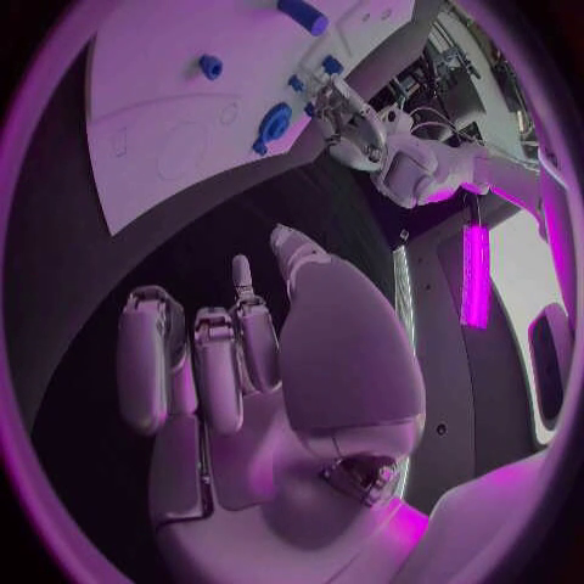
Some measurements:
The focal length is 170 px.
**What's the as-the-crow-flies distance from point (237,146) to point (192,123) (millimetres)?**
My estimate is 104 mm.

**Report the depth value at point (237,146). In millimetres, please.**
Around 203 mm.

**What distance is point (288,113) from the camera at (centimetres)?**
19.9 cm.

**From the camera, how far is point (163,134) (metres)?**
Maybe 0.093 m.

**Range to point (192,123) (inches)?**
Around 4.3 in.

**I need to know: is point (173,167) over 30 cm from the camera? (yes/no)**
No

